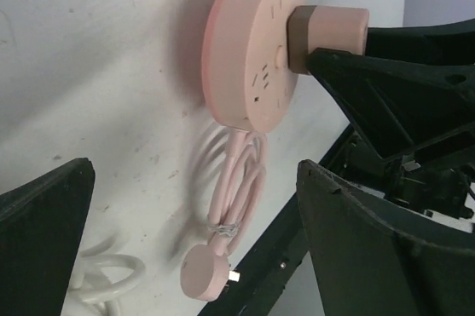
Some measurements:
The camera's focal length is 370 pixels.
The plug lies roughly 12.9 cm from the fingertips.
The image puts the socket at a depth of 20.2 cm.
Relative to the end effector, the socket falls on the right.
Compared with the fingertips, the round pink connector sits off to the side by 0.7 cm right.
